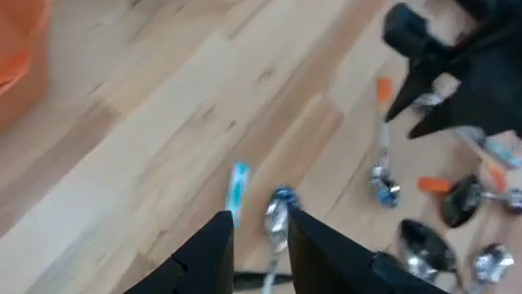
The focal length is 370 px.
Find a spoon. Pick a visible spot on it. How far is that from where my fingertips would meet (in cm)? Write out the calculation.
Where the fingertips would meet: at (261, 228), depth ≈ 11.0 cm
Spoon: at (493, 261), depth ≈ 42.1 cm
Ahead = object depth - fingertip depth = 42.1 - 11.0 = 31.1 cm
Right of the fingertips ≈ 29.9 cm
Down from the fingertips ≈ 9.4 cm
Distance = √(ahead² + right² + down²) = √(31.1² + 29.9² + 9.4²) = 44.2 cm
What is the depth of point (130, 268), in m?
0.314
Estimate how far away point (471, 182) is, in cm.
43.6
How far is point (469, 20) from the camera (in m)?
0.538
